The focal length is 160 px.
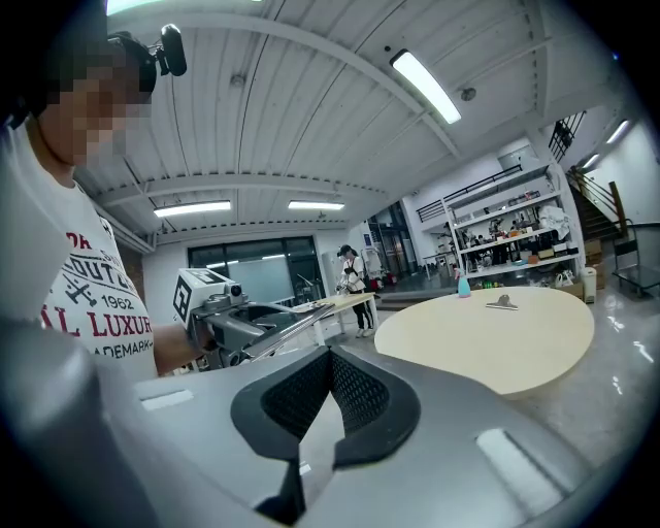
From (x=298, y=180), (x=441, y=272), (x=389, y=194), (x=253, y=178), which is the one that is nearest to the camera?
(x=253, y=178)

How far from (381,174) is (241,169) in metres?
2.506

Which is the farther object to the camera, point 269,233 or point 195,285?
point 269,233

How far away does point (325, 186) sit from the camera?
2.694m

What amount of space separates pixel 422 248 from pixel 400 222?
1225mm

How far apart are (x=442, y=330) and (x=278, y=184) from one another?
8.606ft

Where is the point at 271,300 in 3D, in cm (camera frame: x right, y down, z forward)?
(-151.1, 95.9, 376.9)

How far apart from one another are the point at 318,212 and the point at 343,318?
2718mm

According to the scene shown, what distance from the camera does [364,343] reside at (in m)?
2.163

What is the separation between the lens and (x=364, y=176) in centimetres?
279.6

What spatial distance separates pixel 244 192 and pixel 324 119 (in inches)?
69.18

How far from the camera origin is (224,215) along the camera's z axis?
9.270 ft

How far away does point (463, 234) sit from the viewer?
2257 mm

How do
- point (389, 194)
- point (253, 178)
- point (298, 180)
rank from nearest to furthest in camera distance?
1. point (253, 178)
2. point (298, 180)
3. point (389, 194)

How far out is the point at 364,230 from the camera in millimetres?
5099

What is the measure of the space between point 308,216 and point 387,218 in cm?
287.1

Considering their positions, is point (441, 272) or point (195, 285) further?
point (441, 272)

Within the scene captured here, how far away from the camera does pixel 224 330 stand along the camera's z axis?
0.146m

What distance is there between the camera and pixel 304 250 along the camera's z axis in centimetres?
436.2

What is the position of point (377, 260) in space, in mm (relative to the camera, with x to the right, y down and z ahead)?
(1542, -87, 5000)

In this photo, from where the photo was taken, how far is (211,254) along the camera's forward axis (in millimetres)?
3302

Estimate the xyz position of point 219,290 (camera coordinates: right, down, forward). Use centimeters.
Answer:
(-16.8, 4.1, 20.3)

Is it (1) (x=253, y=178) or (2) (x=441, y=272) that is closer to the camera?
(1) (x=253, y=178)
